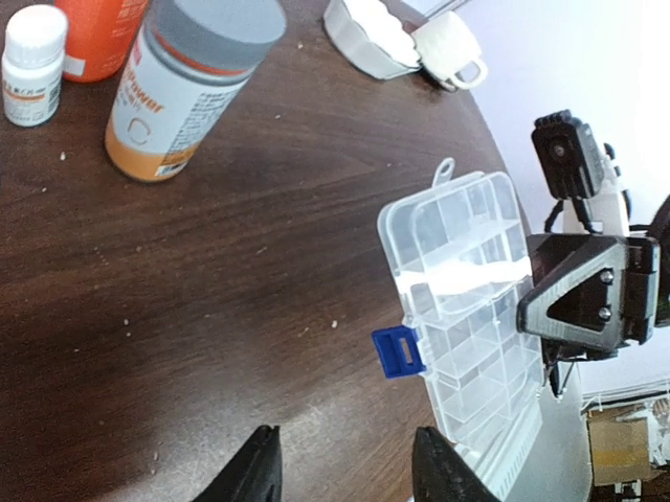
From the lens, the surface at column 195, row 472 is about 0.143 metres away.
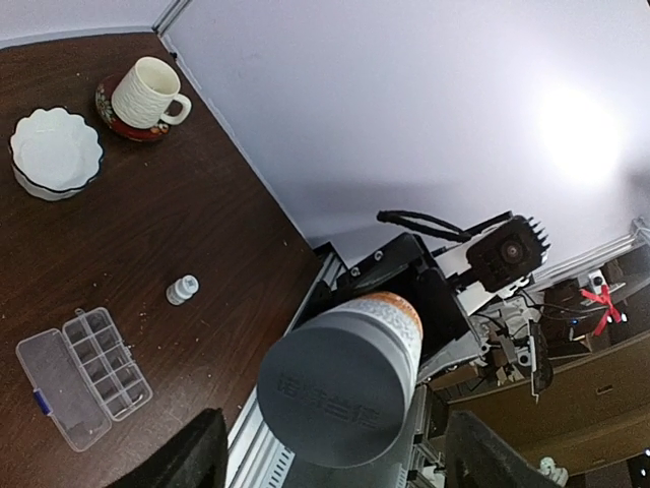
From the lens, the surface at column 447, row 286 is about 0.227 metres away.
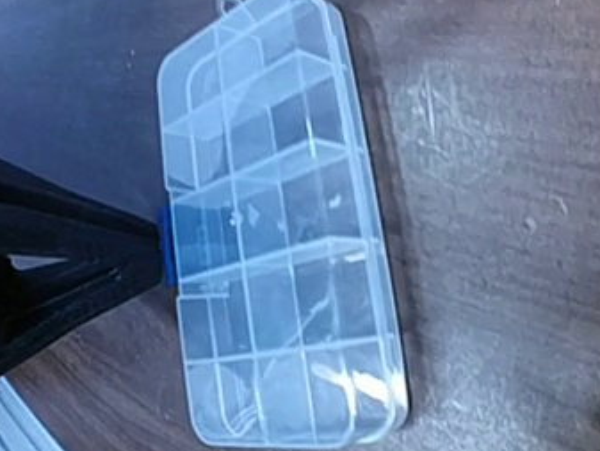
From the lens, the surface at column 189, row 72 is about 0.199 metres away.
